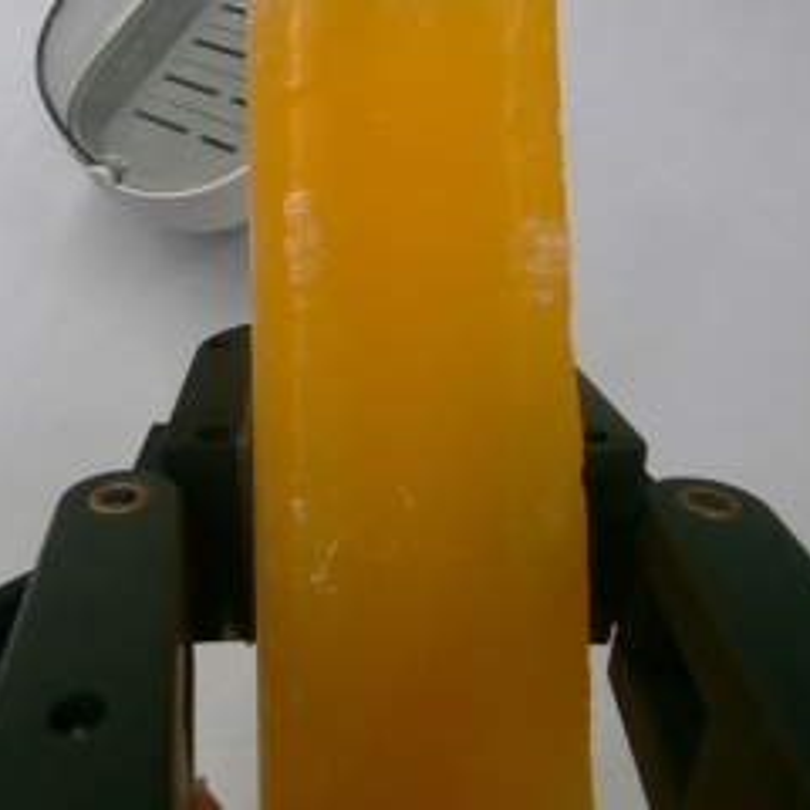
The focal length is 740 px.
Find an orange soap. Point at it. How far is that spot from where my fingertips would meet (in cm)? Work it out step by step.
Where the fingertips would meet: pixel (356, 373), depth ≈ 10.8 cm
Orange soap: pixel (420, 521), depth ≈ 7.4 cm
Ahead = object depth - fingertip depth = 7.4 - 10.8 = -3.4 cm
Right of the fingertips ≈ 0.5 cm
Down from the fingertips ≈ 1.6 cm
Straight-line distance = √(ahead² + right² + down²) = √((-3.4)² + 0.5² + 1.6²) = 3.8 cm
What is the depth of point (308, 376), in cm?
7.5
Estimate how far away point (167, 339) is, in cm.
25.2
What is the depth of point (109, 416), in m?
0.25
